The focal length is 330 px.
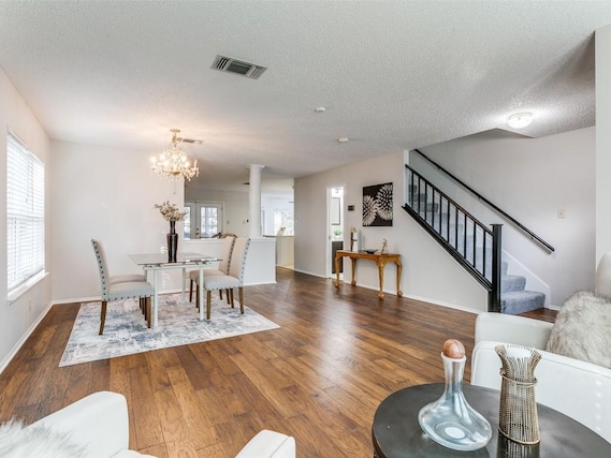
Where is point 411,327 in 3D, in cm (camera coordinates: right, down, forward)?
(121, 112, 374)

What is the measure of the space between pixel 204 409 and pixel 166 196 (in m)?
4.33

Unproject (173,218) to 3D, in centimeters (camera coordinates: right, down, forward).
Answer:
(-170, -14, 435)

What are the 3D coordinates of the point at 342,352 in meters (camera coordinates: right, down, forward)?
(0.33, 1.12, 3.01)

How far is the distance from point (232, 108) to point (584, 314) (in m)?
3.41

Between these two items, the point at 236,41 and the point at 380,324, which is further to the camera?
the point at 380,324

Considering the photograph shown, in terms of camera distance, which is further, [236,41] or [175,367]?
[175,367]

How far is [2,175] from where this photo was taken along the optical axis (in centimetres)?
279

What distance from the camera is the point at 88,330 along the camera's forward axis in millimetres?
3651

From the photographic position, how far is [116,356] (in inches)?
115

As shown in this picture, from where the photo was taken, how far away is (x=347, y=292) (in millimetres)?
5895

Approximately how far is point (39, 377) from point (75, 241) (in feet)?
10.2

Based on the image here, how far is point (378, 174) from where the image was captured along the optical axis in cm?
610

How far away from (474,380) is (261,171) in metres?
6.19

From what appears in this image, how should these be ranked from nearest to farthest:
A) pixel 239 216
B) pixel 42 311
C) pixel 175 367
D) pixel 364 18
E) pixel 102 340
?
pixel 364 18 < pixel 175 367 < pixel 102 340 < pixel 42 311 < pixel 239 216

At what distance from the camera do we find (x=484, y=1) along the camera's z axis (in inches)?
73.5

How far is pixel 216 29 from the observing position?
218 centimetres

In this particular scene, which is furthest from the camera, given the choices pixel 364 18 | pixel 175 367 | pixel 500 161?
pixel 500 161

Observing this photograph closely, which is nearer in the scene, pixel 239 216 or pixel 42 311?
pixel 42 311

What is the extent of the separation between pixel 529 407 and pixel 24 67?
3.85 m

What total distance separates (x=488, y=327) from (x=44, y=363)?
3.39m

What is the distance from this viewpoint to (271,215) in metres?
13.7

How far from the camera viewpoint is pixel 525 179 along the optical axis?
16.1 feet
